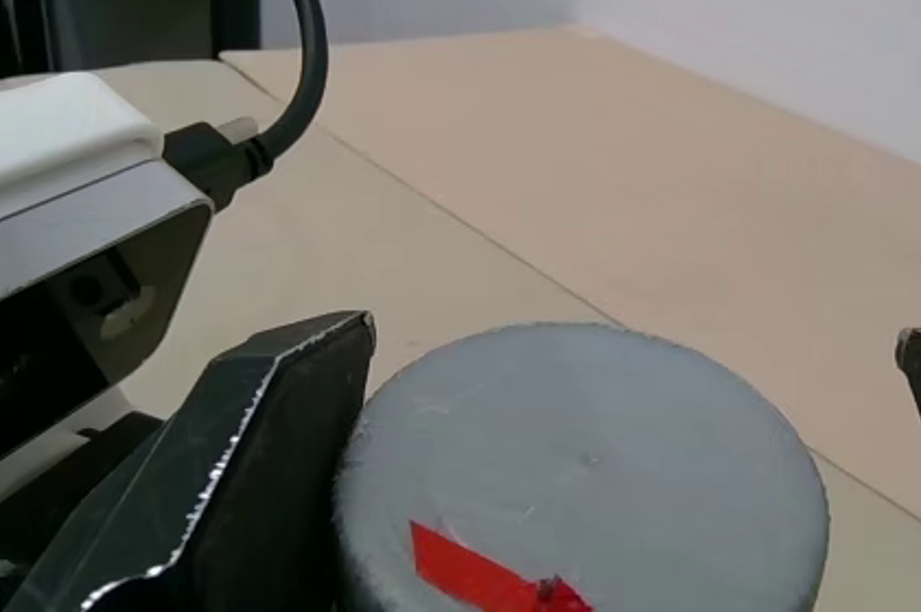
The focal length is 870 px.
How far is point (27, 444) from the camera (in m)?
0.148
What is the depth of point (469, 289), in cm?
39.9
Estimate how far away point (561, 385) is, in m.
0.091
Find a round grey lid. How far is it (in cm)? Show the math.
Position in the image: (596, 457)
Opposite edges: (337, 489), (828, 526)
Size in pixels = √((828 - 337)² + (526 - 489)²) = 492 px
True size ≈ 4.5 cm
Depth = focal length × true size / size in pixels = 870 × 4.5 / 492 = 8.0 cm
